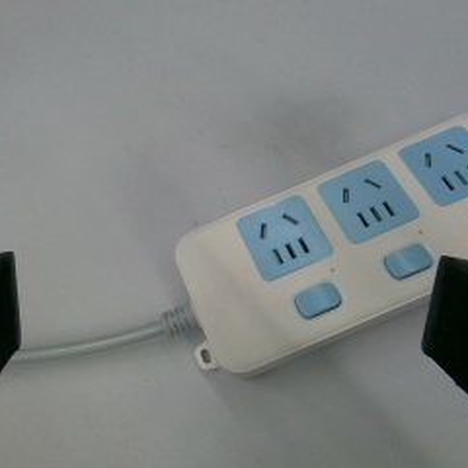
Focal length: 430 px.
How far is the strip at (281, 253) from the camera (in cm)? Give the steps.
Real size ≈ 7.0 cm
Edge pixels: (259, 202), (321, 344)
Size in pixels = √((321 − 259)² + (344 − 202)²) = 155 px
Distance = focal length × real size / size in pixels = 430 × 7.0 / 155 = 19.4 cm
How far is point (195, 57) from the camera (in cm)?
29.0
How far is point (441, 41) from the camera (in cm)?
25.4
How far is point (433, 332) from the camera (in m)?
0.090
